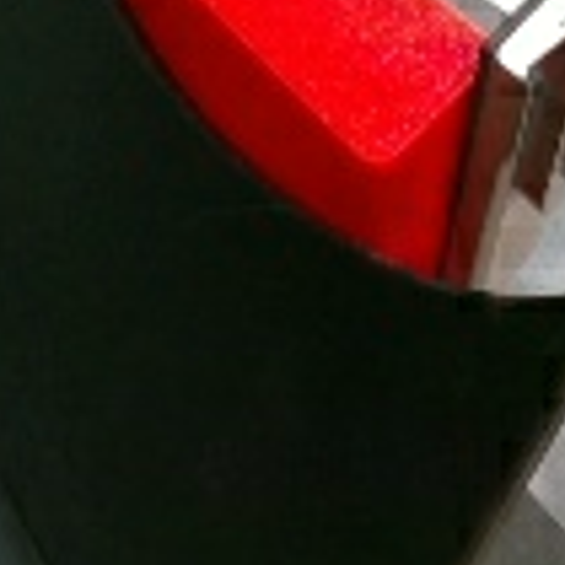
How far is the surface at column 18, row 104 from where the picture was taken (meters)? 0.148 meters or so.
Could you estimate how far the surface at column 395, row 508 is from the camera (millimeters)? It's roughly 104 millimeters from the lens.
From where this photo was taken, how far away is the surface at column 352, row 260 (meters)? Somewhere near 0.115 meters.
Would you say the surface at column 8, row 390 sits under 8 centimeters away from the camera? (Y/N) N
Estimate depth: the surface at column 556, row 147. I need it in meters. Roughly 0.137 meters.
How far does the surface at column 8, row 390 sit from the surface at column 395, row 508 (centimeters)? approx 7.1 centimeters
